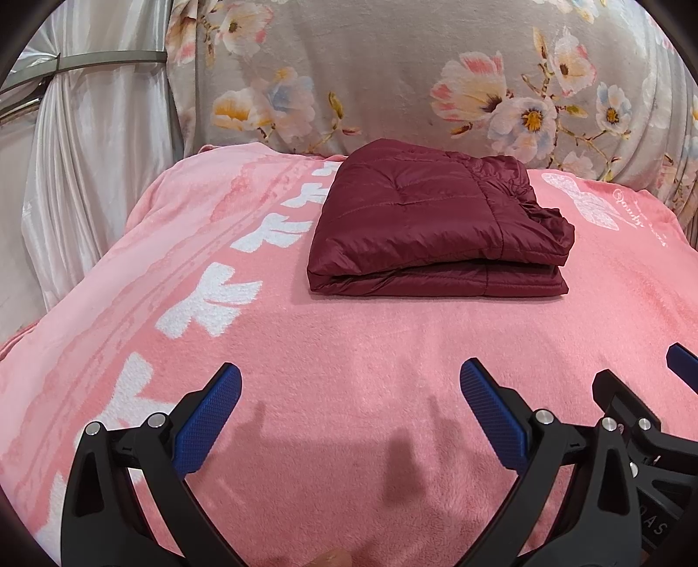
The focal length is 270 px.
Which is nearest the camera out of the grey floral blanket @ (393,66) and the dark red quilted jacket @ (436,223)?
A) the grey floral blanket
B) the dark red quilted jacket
B
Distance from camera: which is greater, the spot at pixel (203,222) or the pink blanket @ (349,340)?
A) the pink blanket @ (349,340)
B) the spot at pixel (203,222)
B
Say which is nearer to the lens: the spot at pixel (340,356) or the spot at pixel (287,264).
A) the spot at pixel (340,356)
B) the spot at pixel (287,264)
A
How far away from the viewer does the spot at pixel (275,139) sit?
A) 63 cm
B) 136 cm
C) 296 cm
A
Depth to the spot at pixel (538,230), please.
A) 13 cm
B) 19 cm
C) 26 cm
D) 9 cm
B
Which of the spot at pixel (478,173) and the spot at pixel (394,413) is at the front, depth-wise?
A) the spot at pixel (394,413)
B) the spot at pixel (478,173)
A
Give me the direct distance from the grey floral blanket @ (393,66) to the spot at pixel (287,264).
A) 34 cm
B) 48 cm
B
